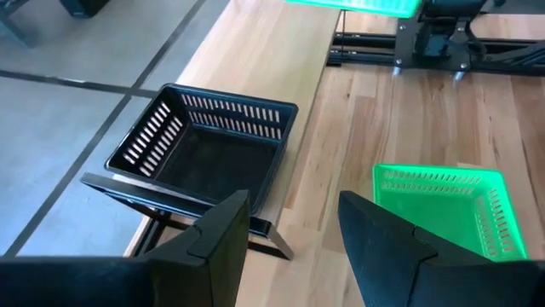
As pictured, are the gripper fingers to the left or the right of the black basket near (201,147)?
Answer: right
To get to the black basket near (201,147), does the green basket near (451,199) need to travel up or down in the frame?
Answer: up
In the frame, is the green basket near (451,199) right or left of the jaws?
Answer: right
